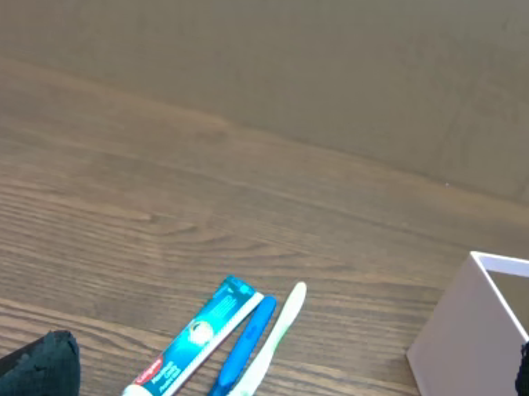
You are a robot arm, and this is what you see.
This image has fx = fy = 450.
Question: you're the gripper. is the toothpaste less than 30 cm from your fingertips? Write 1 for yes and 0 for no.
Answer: 1

